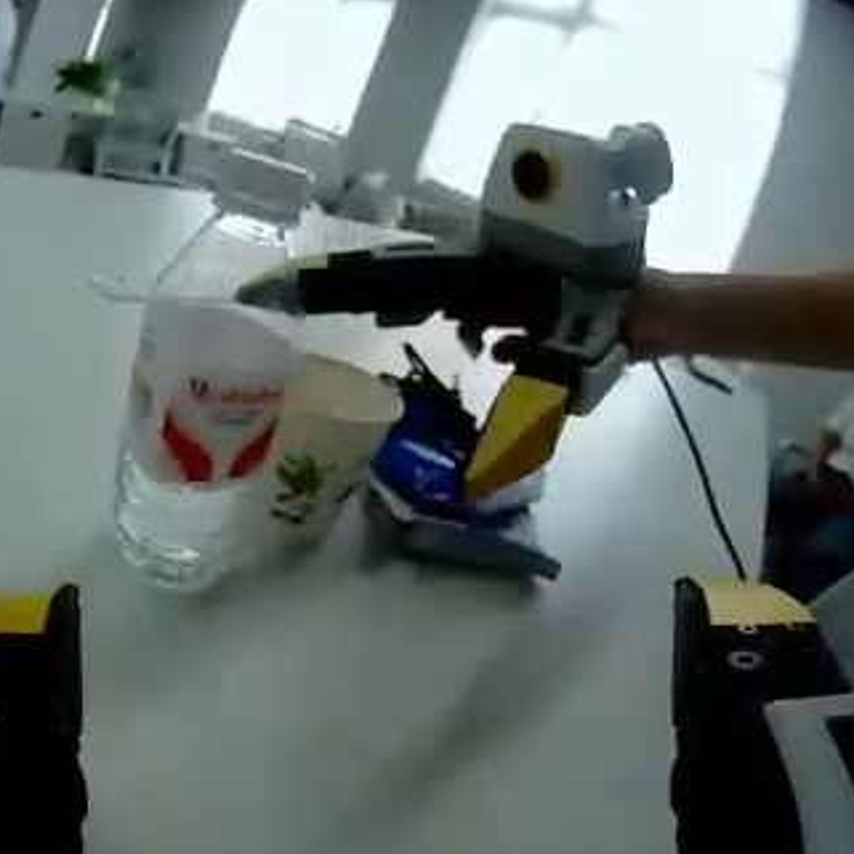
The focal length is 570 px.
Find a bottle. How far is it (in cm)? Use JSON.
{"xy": [214, 360], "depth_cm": 17.9}
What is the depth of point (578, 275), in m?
0.244
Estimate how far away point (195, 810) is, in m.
0.130
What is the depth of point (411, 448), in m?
0.360
